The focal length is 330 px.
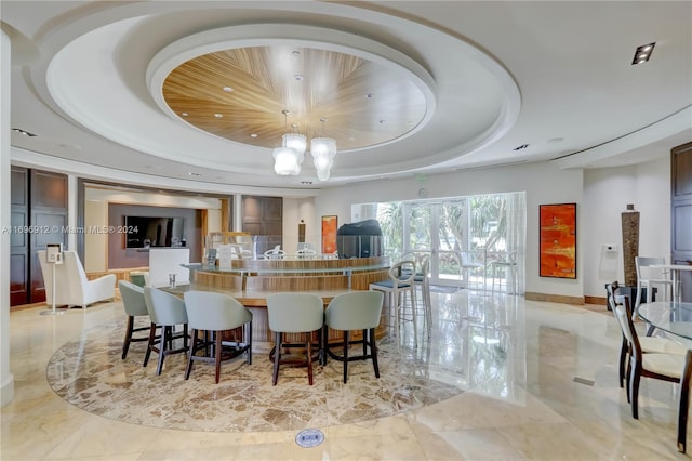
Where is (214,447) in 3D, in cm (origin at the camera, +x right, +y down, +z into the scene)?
(-87, 144, 218)

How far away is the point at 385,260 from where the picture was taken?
207 inches

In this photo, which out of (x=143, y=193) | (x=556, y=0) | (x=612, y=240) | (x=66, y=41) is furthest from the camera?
(x=143, y=193)

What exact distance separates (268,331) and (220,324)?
918 mm

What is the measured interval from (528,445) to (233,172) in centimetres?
709

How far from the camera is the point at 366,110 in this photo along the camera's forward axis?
401 centimetres

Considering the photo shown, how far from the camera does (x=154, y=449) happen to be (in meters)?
2.15

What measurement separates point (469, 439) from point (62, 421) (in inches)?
118

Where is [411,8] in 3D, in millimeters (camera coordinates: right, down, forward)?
(421, -1431, 2111)

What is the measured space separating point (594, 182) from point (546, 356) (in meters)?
4.57

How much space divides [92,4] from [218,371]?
9.80ft

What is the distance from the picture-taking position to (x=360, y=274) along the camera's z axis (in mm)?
4316

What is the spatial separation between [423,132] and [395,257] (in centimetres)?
464

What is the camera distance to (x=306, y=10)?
2129 mm

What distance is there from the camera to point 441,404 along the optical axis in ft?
8.93

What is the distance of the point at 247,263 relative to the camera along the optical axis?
4.18 metres

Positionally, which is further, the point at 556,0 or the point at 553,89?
the point at 553,89

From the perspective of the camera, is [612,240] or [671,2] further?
[612,240]

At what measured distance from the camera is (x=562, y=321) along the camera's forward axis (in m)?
5.18

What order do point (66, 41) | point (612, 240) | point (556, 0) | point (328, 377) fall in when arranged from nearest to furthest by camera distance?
point (556, 0), point (66, 41), point (328, 377), point (612, 240)

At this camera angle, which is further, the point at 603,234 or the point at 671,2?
the point at 603,234

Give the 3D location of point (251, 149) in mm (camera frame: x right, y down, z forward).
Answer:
(-1743, -1484, 6039)

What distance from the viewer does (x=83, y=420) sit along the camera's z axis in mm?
2480
